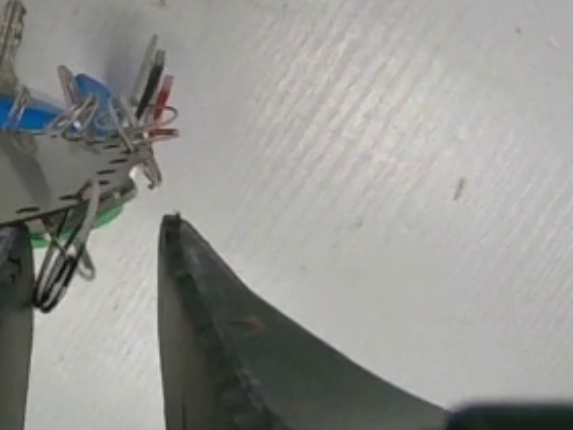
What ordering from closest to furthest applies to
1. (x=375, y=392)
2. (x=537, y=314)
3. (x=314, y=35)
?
(x=375, y=392) < (x=314, y=35) < (x=537, y=314)

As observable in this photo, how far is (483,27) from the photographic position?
29.6cm

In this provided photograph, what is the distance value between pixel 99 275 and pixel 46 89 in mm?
69

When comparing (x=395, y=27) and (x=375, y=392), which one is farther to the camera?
(x=395, y=27)

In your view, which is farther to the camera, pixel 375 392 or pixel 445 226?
pixel 445 226

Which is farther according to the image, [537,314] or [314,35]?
[537,314]

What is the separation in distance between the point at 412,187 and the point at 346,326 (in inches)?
2.09

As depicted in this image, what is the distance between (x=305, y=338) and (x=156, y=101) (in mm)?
208

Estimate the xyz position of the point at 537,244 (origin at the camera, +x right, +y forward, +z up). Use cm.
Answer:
(8.0, 31.5, -0.9)

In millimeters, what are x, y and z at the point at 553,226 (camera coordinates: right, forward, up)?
(85, 314, -3)

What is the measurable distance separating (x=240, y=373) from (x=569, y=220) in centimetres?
24.8

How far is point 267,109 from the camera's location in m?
0.298

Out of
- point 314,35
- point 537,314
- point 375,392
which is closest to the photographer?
point 375,392

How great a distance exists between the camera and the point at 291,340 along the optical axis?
0.096 m

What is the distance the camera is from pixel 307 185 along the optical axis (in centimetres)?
30.6

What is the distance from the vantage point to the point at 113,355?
31.7cm

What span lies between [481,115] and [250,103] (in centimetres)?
7.4

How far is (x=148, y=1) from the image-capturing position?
0.938 ft

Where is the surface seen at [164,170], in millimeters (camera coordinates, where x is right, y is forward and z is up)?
(-42, 301, 15)

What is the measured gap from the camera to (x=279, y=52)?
0.293m

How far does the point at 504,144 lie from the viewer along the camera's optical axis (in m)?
0.306

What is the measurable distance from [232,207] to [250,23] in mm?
63

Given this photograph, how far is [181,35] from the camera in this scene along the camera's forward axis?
11.40 inches
